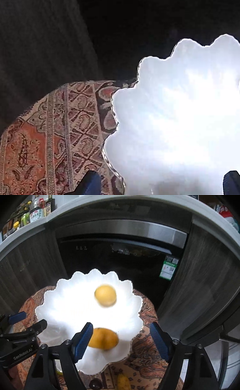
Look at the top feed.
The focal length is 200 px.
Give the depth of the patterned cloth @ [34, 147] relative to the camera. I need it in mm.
286 mm
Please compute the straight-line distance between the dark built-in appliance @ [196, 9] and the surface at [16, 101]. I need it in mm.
426 mm
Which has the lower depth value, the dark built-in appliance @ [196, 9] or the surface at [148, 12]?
the dark built-in appliance @ [196, 9]
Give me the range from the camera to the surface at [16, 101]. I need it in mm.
419 mm
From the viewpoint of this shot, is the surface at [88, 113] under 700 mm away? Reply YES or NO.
YES
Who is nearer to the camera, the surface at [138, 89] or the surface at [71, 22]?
the surface at [138, 89]
